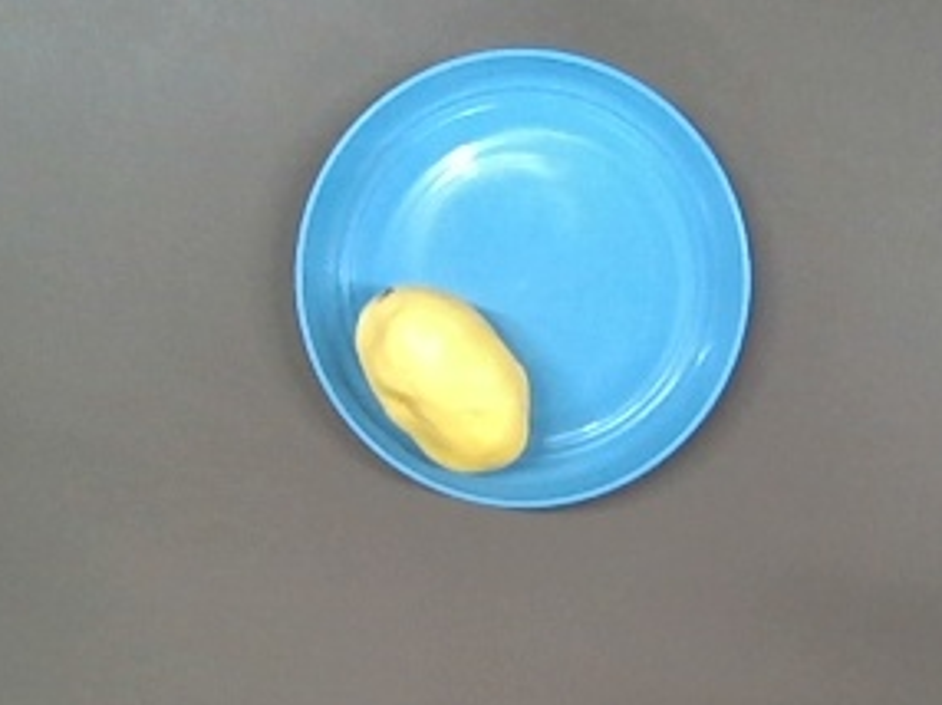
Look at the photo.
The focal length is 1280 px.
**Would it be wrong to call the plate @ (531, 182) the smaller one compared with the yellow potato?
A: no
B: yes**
B

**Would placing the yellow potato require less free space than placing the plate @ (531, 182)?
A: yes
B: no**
A

